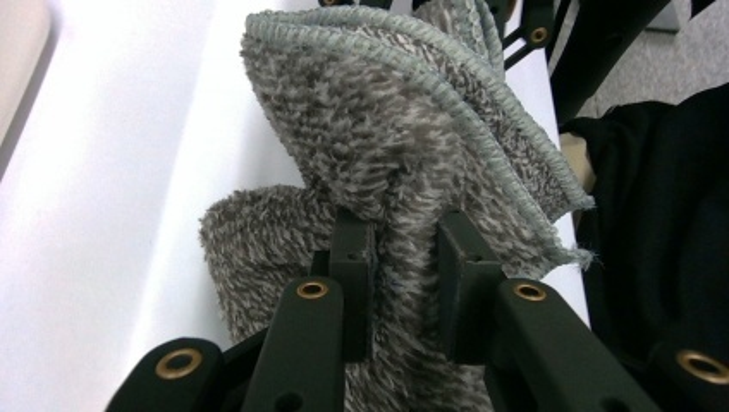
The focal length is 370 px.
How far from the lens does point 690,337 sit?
223 millimetres

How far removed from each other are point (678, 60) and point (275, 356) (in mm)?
1419

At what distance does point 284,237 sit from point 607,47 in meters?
0.41

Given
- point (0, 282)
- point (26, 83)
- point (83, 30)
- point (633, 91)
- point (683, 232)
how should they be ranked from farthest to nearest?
1. point (633, 91)
2. point (683, 232)
3. point (83, 30)
4. point (26, 83)
5. point (0, 282)

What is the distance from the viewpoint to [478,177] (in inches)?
3.94

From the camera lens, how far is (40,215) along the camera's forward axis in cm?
18.8

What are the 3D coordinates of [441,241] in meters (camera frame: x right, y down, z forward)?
(0.018, 0.008, 0.091)

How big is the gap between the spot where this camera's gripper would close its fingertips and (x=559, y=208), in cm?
6.4

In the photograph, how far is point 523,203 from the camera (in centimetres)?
10.5

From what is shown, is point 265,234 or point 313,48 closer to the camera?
point 313,48

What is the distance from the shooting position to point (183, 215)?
0.631 ft

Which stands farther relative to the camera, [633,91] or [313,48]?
[633,91]

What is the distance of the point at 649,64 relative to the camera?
104.7cm

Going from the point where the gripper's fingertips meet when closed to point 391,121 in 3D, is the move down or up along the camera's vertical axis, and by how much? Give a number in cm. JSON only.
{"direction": "up", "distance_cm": 2.8}

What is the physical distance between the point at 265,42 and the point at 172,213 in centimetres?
13.2

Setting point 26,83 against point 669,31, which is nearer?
point 26,83

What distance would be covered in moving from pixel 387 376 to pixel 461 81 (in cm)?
8.1

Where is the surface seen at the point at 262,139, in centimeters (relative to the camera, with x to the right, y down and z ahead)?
(-5.7, -3.7, 20.7)

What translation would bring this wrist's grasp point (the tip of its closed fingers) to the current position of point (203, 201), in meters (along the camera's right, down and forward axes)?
(-0.094, -0.010, 0.081)

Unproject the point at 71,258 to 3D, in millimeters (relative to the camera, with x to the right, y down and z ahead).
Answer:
(-144, 26, 182)

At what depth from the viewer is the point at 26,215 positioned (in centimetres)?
18.7

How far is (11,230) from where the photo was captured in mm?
185

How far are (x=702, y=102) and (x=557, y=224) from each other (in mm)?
247

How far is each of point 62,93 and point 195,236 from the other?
11.8 centimetres

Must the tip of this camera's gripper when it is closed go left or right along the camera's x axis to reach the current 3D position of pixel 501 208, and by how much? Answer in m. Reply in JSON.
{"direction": "right", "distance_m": 0.028}

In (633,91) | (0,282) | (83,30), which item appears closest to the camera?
(0,282)

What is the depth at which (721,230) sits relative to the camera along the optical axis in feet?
0.81
